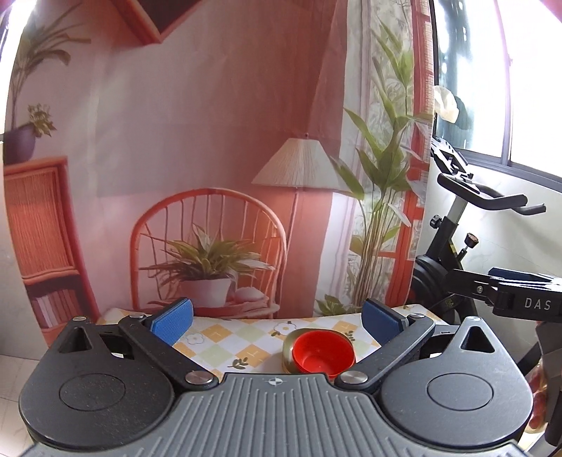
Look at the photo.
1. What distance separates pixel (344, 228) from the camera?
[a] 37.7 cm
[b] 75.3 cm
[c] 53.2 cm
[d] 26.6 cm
[b] 75.3 cm
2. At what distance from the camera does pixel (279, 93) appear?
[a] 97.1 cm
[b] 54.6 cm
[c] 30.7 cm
[b] 54.6 cm
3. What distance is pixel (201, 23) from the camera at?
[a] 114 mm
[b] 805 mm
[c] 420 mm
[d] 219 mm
[c] 420 mm
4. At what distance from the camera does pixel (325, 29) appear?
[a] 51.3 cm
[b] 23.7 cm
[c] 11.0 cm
[a] 51.3 cm
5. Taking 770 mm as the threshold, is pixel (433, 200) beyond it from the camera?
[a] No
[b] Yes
[b] Yes
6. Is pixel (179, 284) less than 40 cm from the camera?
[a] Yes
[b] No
[b] No
